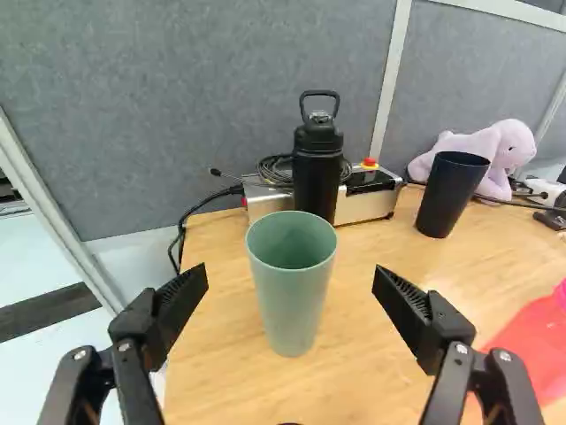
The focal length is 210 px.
Prompt: Which one is closer to the lens, the lilac plush toy seen at (x=506, y=143) or the black flask seen at (x=317, y=150), in this image?
Response: The black flask sits closer.

Prompt: For this image, determine the depth of the black tumbler seen at (x=456, y=173).
Response: It's roughly 375 mm from the lens.

Prompt: Measure longest side of the black tumbler seen at (x=456, y=173).
Response: Roughly 183 mm.

